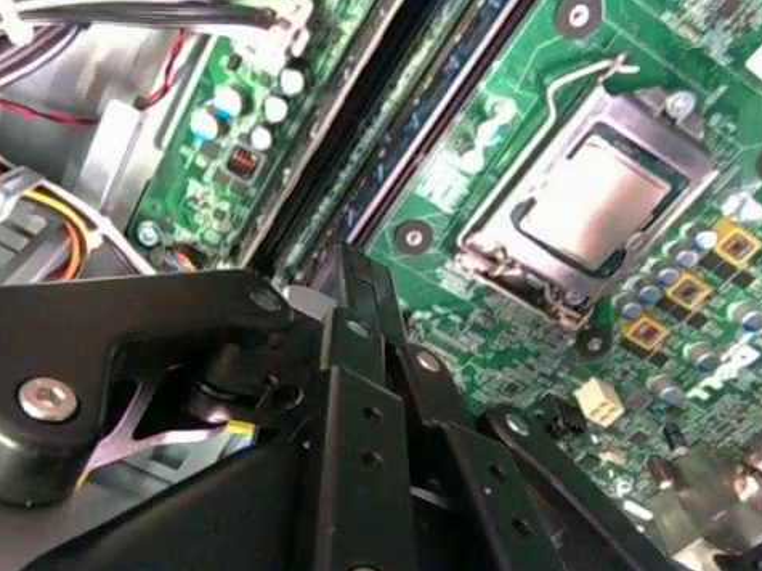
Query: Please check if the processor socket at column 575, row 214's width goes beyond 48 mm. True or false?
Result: True
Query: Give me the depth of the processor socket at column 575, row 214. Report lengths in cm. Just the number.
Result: 18.8
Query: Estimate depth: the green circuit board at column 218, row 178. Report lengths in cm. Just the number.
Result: 19.5
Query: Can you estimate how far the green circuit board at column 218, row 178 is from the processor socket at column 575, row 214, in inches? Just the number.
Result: 4.2
